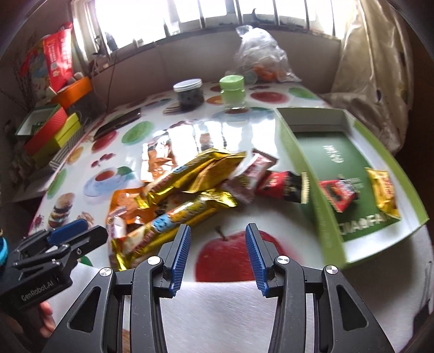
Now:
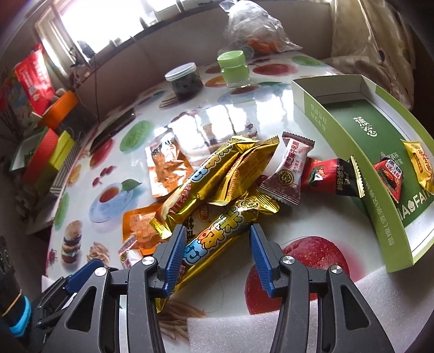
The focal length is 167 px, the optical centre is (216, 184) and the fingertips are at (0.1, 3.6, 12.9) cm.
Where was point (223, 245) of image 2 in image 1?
[186, 221]
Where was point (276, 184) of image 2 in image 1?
[235, 185]
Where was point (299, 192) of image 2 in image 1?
[253, 194]
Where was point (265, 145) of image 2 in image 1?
[235, 156]
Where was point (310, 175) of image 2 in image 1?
[265, 182]
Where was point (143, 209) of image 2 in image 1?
[131, 189]
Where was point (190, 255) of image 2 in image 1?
[160, 225]
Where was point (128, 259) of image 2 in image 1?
[113, 223]
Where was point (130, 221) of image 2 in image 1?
[118, 197]
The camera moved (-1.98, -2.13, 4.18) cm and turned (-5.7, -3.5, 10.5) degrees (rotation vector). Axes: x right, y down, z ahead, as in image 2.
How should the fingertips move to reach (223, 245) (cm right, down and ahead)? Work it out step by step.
Same point in image 1: (186, 221)
Lens distortion: small
Without the rotation = (186, 221) rotated by (5.7, 3.5, -10.5) degrees = (202, 208)
Disparity in y = 208 − 245 = -37 px
Pixels from centre = 208 − 184 = 24 px
Depth = (focal length × move down − pixels from centre × move ahead) ÷ disparity = (167 × (-2.13) − 24 × 4.18) ÷ (-37) = (-355.71 − 100.32) ÷ (-37) = -456.03 ÷ (-37) = 12.3 cm
Right of the camera ≈ 0.5 cm
Down from the camera ≈ 4.7 cm
Offset = (right, down, depth) − fingertips = (0.5, 4.7, 12.3) − (0.1, 3.6, 12.9) = (0.4, 1.1, -0.6) cm
Between the fingers? yes
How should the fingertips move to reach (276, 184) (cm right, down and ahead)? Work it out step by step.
Same point in image 1: (235, 185)
Lens distortion: too large to triangulate
Estimated depth ≈ 12.8 cm
Right of the camera ≈ 4.8 cm
Down from the camera ≈ 0.0 cm
Offset = (right, down, depth) − fingertips = (4.8, 0.0, 12.8) − (0.1, 3.6, 12.9) = (4.7, -3.6, -0.1) cm
Between the fingers? no
